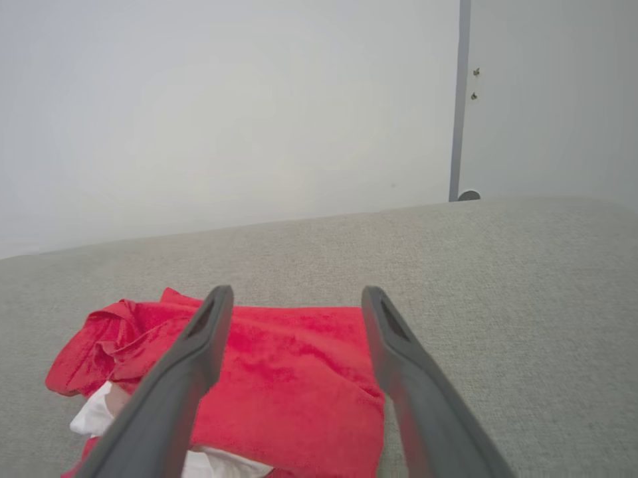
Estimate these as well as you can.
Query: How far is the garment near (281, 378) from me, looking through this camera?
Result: 19.5 cm.
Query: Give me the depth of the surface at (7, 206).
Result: 69.8 cm.
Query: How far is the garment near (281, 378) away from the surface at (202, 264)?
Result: 22.9 cm.
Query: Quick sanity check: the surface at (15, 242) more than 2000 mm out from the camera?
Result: No.
